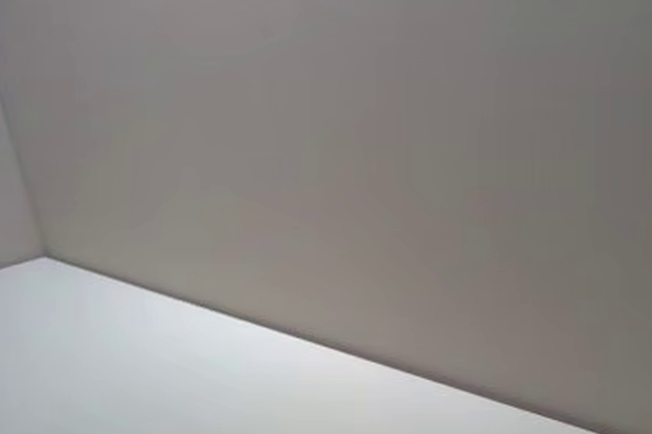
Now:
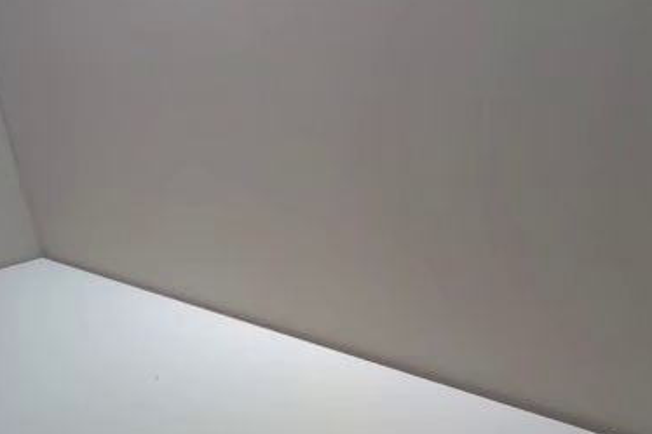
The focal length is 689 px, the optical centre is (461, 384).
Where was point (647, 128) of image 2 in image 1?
[651, 128]
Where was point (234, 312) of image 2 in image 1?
[236, 312]
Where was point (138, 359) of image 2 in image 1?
[140, 359]
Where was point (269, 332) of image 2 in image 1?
[271, 331]
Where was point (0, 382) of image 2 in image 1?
[2, 382]
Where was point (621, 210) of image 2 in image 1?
[624, 210]
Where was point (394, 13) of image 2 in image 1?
[397, 12]
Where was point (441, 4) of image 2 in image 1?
[445, 4]
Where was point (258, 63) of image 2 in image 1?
[261, 63]
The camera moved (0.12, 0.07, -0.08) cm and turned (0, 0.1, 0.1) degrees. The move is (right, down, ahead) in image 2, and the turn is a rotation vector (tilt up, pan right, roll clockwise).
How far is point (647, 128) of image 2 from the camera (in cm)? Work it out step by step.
In image 1: (651, 128)
Lens distortion: small
With the camera's turn undone = (651, 128) rotated by (0, -0.1, -0.1) degrees = (649, 128)
Shift in x = 649 - 647 = 2 px, too small to triangulate
Estimated depth ≈ 46.8 cm
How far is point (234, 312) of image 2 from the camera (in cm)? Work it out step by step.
In image 1: (236, 312)
Lens distortion: small
With the camera's turn undone = (236, 312) rotated by (0, -0.1, -0.1) degrees = (235, 312)
Shift in x = 235 - 234 = 1 px, too small to triangulate
Estimated depth ≈ 80.8 cm
